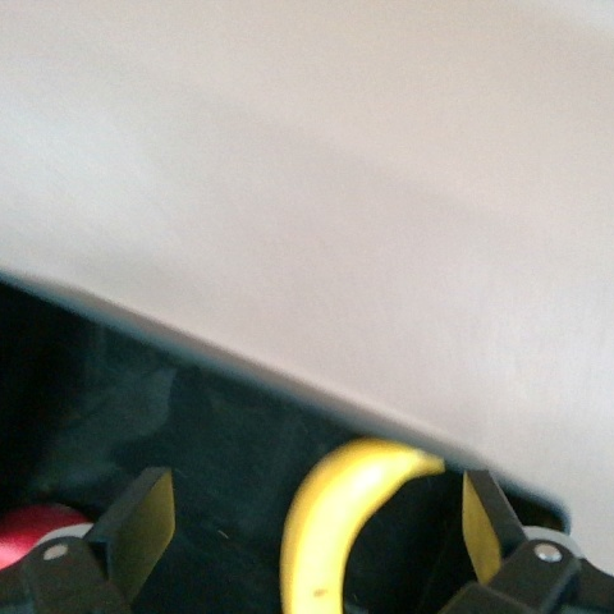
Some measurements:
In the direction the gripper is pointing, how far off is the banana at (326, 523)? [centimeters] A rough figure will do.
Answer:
11 centimeters.
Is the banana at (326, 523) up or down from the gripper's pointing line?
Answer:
Down.
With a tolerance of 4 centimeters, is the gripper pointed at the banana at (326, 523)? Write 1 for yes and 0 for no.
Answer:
0
